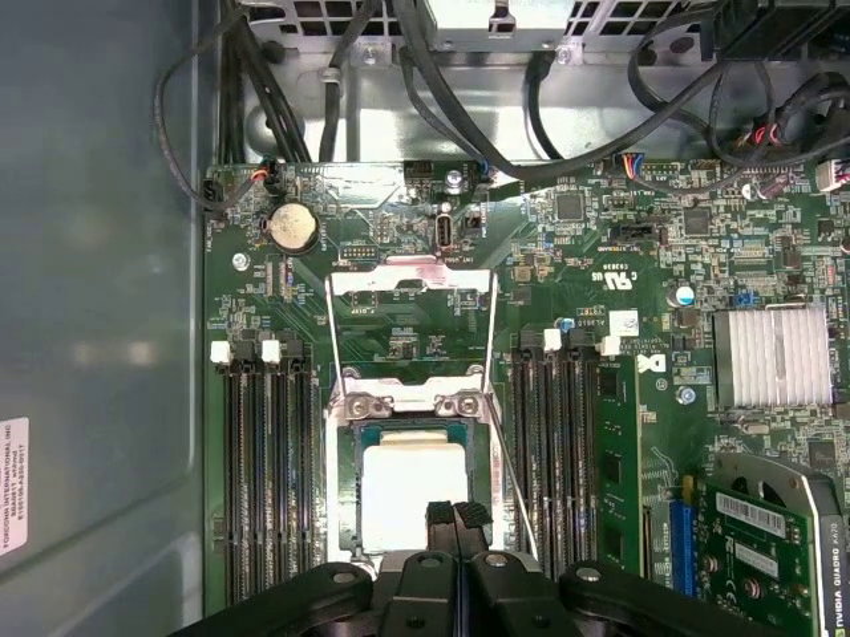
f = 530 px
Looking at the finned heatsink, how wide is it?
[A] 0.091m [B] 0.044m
B
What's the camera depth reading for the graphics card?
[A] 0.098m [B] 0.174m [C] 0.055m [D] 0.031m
B
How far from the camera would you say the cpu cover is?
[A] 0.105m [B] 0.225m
B
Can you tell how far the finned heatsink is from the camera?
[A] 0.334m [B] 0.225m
B
